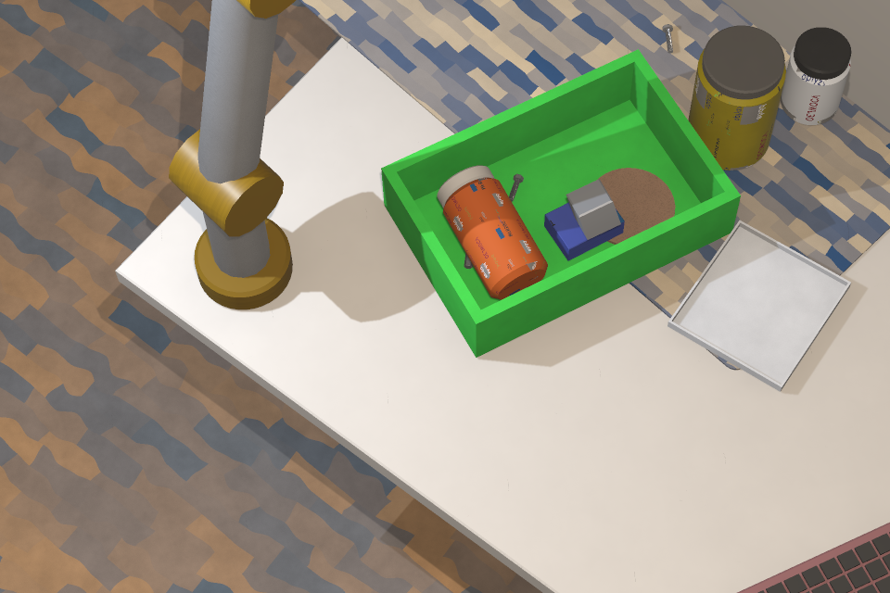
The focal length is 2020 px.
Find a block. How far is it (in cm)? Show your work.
Pixel: (593, 208)
Endpoints: (583, 187), (604, 231)
Span in the image = sqrt((604 - 583)^2 + (231 - 187)^2) = 49 px
Physical span: about 4.9 cm
Distance from the camera = focal length * physical span / span in the image = 2020 * 4.9 / 49 = 202.0 cm
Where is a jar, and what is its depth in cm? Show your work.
Pixel: (738, 94)
Endpoints: (694, 88), (777, 107)
Span in the image = sqrt((777 - 694)^2 + (107 - 88)^2) = 85 px
Physical span: about 8.5 cm
Distance from the camera = focal length * physical span / span in the image = 2020 * 8.5 / 85 = 202.0 cm
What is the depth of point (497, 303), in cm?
196.2
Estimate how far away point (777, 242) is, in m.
2.062
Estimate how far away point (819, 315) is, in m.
2.032
